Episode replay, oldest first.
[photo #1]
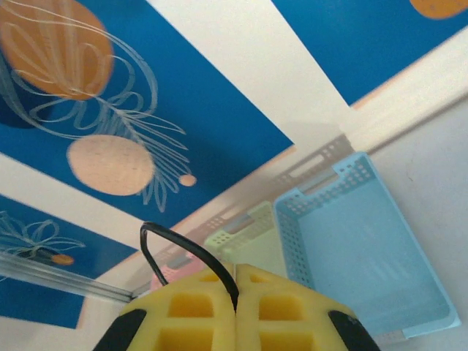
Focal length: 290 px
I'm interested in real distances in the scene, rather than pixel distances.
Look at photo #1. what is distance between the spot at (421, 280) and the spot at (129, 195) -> about 58.1 cm
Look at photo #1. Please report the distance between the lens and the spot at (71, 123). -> about 51.1 cm
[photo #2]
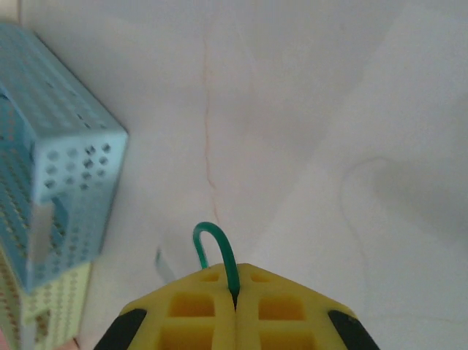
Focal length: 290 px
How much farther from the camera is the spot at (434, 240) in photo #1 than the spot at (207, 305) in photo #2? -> 37.1 cm
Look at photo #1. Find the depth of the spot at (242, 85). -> about 48.4 cm
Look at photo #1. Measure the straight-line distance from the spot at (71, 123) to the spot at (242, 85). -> about 31.0 cm
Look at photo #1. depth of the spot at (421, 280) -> about 42.7 cm
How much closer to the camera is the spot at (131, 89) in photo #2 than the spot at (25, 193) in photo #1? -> 36.5 cm
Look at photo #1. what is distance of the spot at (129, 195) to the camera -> about 65.8 cm
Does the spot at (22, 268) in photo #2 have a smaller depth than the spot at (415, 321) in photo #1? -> yes
